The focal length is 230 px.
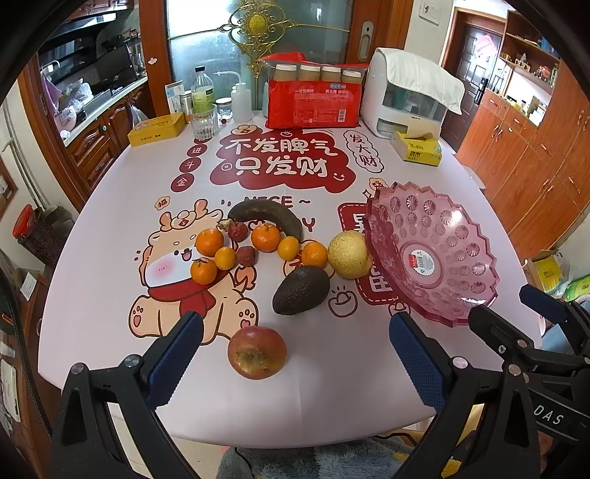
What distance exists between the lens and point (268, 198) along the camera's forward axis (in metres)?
0.43

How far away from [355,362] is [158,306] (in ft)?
0.97

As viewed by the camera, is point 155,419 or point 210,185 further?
point 210,185

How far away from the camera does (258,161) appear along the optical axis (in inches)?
19.44

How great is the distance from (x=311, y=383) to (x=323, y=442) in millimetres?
86

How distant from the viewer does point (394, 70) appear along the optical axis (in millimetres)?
408

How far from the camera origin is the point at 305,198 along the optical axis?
43.2 cm

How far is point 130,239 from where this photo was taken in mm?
355

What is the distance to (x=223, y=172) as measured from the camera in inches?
18.35

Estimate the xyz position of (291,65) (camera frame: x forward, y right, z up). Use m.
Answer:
(0.449, -0.004, 0.483)

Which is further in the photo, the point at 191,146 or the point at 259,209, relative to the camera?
the point at 191,146

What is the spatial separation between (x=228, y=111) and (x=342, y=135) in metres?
0.37

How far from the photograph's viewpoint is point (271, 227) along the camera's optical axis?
341mm

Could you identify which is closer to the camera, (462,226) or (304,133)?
(462,226)

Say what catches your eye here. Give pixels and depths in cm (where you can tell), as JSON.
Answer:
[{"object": "red apple", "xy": [256, 353], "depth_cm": 22.3}, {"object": "blackened banana", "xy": [266, 214], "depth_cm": 37.5}, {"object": "yellow tin", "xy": [157, 129], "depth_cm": 53.2}, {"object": "glass", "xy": [204, 125]}, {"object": "dark avocado", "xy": [301, 290], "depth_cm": 27.9}, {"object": "white appliance", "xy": [409, 96], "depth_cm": 47.6}]

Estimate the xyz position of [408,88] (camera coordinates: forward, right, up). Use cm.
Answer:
(43.6, 30.9, 43.4)

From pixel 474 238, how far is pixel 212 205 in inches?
20.40

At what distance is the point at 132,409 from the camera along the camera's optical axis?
42 mm
